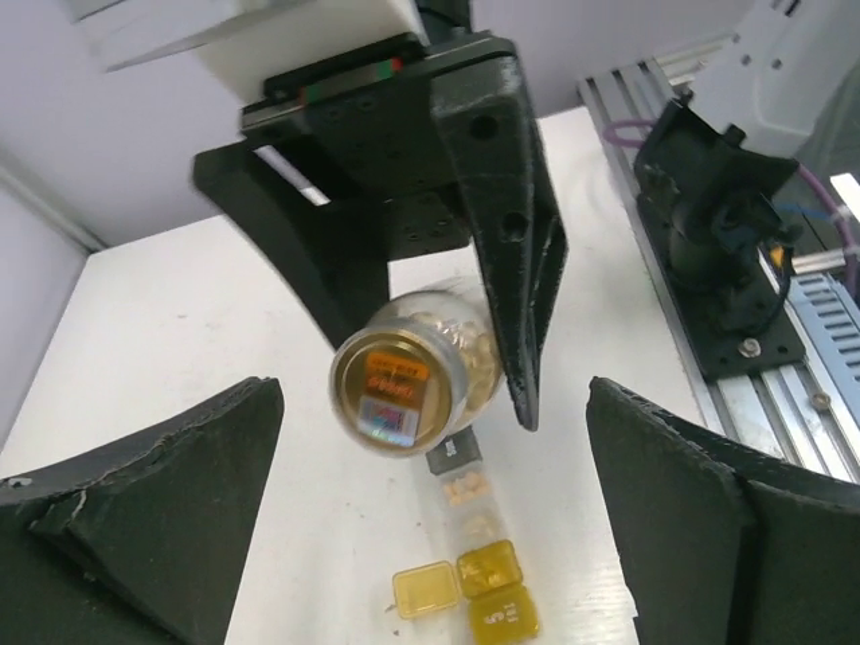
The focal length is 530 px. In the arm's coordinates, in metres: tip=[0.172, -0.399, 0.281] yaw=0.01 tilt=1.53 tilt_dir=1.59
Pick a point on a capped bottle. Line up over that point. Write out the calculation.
Capped bottle: at (403, 383)
Spot straight below the gripper: (430, 391)
Gap right in the image: about -0.007 m
Gap up in the image: about 0.002 m
Image right, in the arm's axes = (cos(yaw), sin(yaw)) = (cos(0.01), sin(0.01)) = (1.000, 0.010)
Image up, in the arm's axes = (-sin(yaw), cos(yaw)) = (-0.010, 1.000)
Move = gap right * image right + gap up * image up = -0.007 * (1.000, 0.010) + 0.002 * (-0.010, 1.000) = (-0.007, 0.002) m
New position = tip + move = (0.172, -0.399) + (-0.007, 0.002) = (0.165, -0.397) m
Length of the move = sqrt((-0.007)^2 + 0.002^2) = 0.007 m
Already lined up (within 0.02 m)? 0.007 < 0.02, so yes
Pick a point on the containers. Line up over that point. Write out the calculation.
Containers: at (473, 552)
Spot straight below the gripper: (430, 391)
Gap right in the image: about -0.048 m, after correcting for the viewing angle (in raw pixels, the point is right of the landing spot)
Gap up in the image: about 0.015 m, after correcting for the viewing angle (in raw pixels, the point is below the landing spot)
Image right, in the arm's axes = (cos(yaw), sin(yaw)) = (cos(0.01), sin(0.01)) = (1.000, 0.010)
Image up, in the arm's axes = (-sin(yaw), cos(yaw)) = (-0.010, 1.000)
Move = gap right * image right + gap up * image up = -0.048 * (1.000, 0.010) + 0.015 * (-0.010, 1.000) = (-0.048, 0.015) m
New position = tip + move = (0.172, -0.399) + (-0.048, 0.015) = (0.124, -0.384) m
Length of the move = sqrt((-0.048)^2 + 0.015^2) = 0.050 m
Already lined up (within 0.02 m)? 0.050 >= 0.02, so no
